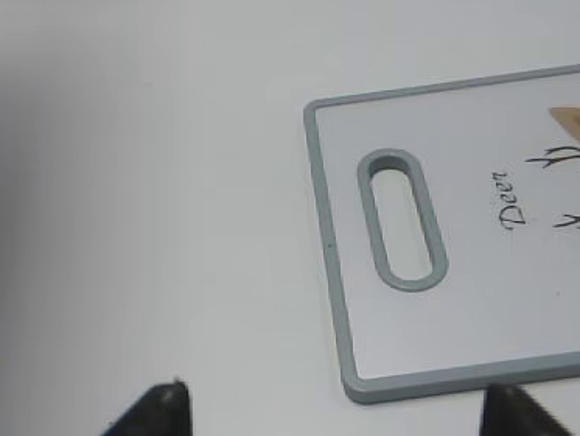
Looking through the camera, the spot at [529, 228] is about seventeen inches away.
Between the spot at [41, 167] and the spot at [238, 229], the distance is six inches.
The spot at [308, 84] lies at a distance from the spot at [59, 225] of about eight inches.
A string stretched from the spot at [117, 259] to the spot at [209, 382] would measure four inches.
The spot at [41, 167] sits twenty inches from the camera.
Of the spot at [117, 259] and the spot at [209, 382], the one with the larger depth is the spot at [117, 259].
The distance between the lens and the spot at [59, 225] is nineteen inches.
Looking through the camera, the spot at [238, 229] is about eighteen inches away.
